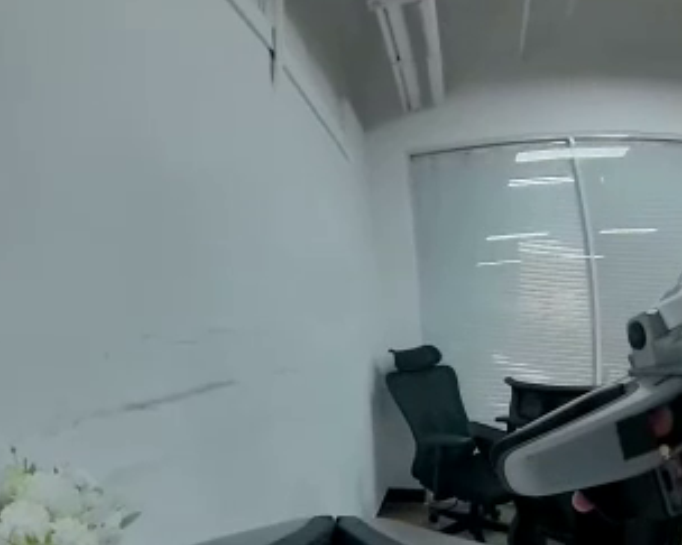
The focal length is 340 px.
Between pixel x=229, y=483 and pixel x=431, y=451, the nearer to the camera turns out to be pixel x=229, y=483.
The camera's distance to pixel x=303, y=451 comes out to 0.9 metres.
In this photo, of pixel x=568, y=310 and pixel x=77, y=77, the one closer to the camera is pixel x=77, y=77.
Pixel x=303, y=451 lies at a distance from pixel x=431, y=451 of about 0.7 metres.
In camera coordinates, pixel x=629, y=196 has a depth of 1.8 metres.
As the crow flies, pixel x=568, y=310 to pixel x=629, y=196 is 0.8 metres.
